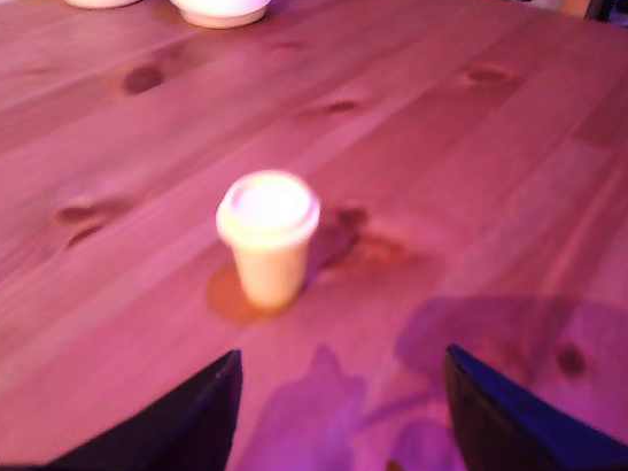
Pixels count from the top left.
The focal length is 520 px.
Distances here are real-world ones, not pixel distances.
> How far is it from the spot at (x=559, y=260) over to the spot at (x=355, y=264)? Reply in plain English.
The segment joining the spot at (x=559, y=260) and the spot at (x=355, y=264) has a length of 3.5 inches.
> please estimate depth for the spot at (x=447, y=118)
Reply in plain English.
In this image, the depth of the spot at (x=447, y=118) is roughly 12.4 inches.
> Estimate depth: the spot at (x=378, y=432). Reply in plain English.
From the viewpoint of this photo, the spot at (x=378, y=432) is 6.5 inches away.
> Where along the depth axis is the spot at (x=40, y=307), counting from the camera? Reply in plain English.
Seen from the camera, the spot at (x=40, y=307) lies at a depth of 8.0 inches.
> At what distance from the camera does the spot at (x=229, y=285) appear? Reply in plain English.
The distance between the lens and the spot at (x=229, y=285) is 8.3 inches.
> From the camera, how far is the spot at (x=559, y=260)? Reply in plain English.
The spot at (x=559, y=260) sits 8.8 inches from the camera.
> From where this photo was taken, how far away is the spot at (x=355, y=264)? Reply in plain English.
The depth of the spot at (x=355, y=264) is 8.7 inches.
